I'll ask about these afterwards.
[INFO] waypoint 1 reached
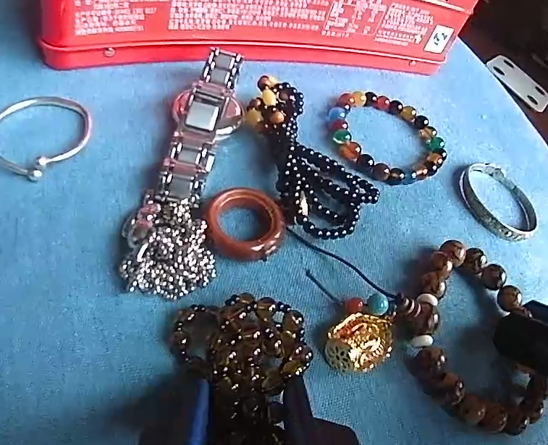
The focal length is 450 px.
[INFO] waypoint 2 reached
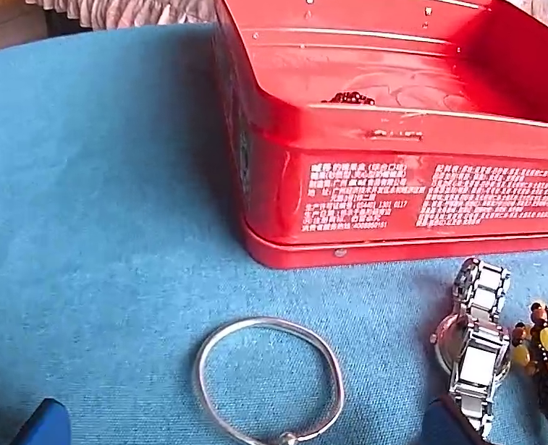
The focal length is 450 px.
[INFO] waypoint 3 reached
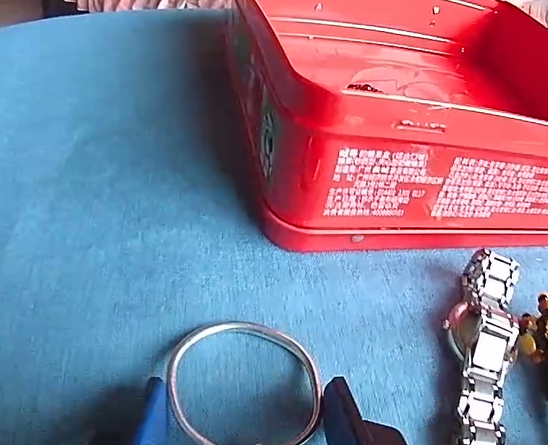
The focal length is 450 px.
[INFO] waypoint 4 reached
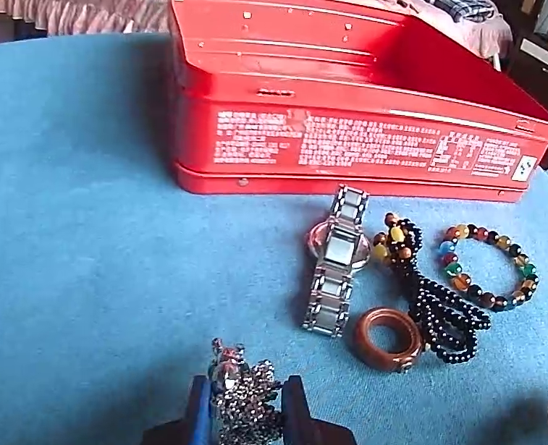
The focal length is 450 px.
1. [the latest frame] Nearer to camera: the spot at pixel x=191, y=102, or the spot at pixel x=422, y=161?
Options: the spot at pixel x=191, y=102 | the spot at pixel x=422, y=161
the spot at pixel x=191, y=102
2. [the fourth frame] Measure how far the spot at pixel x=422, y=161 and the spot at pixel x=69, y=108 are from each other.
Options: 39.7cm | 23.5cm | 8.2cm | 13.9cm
23.5cm
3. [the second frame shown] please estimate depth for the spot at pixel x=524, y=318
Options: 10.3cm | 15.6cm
15.6cm
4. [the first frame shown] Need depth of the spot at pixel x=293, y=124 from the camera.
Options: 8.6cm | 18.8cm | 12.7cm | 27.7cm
18.8cm
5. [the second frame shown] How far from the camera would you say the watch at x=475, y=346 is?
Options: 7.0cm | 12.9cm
12.9cm
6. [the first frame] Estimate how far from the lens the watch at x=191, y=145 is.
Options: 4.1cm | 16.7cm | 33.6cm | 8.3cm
16.7cm
